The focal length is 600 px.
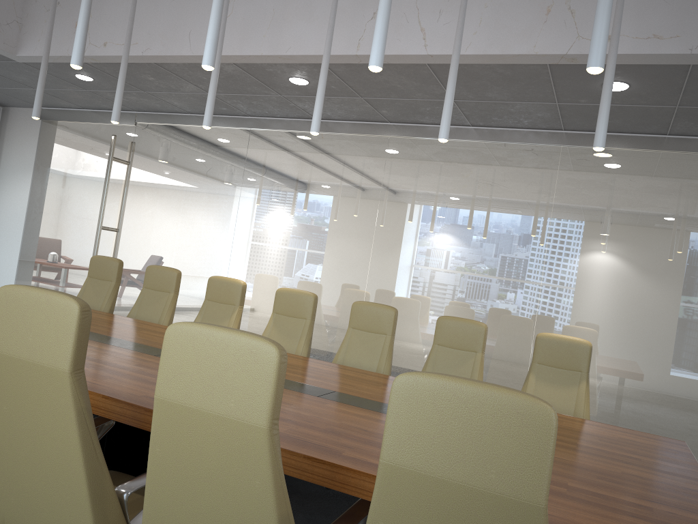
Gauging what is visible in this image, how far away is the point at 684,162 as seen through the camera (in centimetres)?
608

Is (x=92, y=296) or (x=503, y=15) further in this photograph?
(x=92, y=296)

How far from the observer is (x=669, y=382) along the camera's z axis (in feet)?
19.6

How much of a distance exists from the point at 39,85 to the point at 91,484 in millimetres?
4765

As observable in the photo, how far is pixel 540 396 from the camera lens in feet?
15.6

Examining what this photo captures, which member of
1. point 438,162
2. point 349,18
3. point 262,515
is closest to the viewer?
point 262,515

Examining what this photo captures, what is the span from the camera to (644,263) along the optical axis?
6.15m

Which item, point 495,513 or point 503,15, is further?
point 503,15

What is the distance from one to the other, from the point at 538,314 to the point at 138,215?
572 cm

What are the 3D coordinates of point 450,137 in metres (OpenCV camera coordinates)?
(1.17, -1.44, 7.02)

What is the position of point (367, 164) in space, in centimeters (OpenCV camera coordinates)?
(23, -119, 743)

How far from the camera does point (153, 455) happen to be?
6.53ft

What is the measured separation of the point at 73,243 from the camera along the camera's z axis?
9.24 m

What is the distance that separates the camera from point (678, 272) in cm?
602

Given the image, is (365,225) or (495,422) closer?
(495,422)

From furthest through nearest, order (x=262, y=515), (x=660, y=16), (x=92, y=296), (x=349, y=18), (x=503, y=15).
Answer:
(x=92, y=296) > (x=349, y=18) > (x=503, y=15) > (x=660, y=16) > (x=262, y=515)

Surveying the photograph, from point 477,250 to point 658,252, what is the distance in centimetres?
182

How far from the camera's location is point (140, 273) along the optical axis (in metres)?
8.69

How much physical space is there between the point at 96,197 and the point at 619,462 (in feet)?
27.0

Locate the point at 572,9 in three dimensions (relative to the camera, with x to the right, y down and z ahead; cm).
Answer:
(167, -188, 451)

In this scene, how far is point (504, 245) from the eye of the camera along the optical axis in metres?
6.71

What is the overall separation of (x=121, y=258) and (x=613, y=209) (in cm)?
662

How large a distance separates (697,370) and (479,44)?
3.82 m
